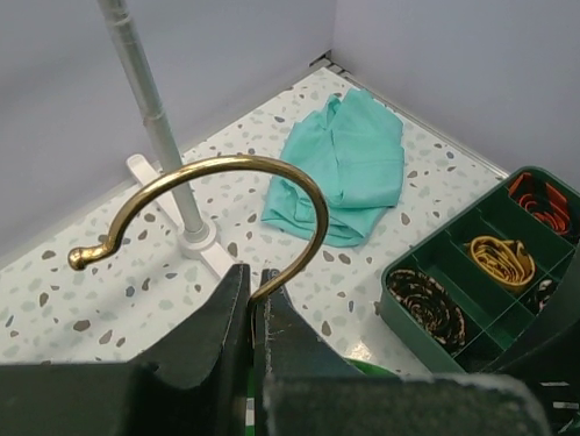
[request] Work out how far pixel [29, 58] is from the camera's viewpoint.
a: 0.36m
b: 0.72m
c: 1.01m
d: 0.51m
[reply] d
[request] Work out how far pixel [396, 327] is from the camera's viewpoint.
a: 2.54m
b: 0.56m
c: 5.43m
d: 1.19m
[reply] b
[request] Work out how far pixel [107, 302] is from the camera's viewpoint.
a: 0.09m
b: 0.59m
c: 0.17m
d: 0.32m
[reply] b
[request] Work out how far pixel [191, 78] is from the camera's viewpoint.
a: 0.70m
b: 1.00m
[reply] a
[request] Work out how far pixel [351, 33] is from the camera's viewpoint.
a: 0.86m
b: 1.38m
c: 2.21m
d: 0.54m
[reply] a
[request] Work out how far pixel [294, 76] is from the camera's viewpoint.
a: 0.88m
b: 0.61m
[reply] a
[request] Find the real distance, not the image one, between pixel [294, 76] and pixel [351, 33].
a: 0.30m
b: 0.14m
[reply] b
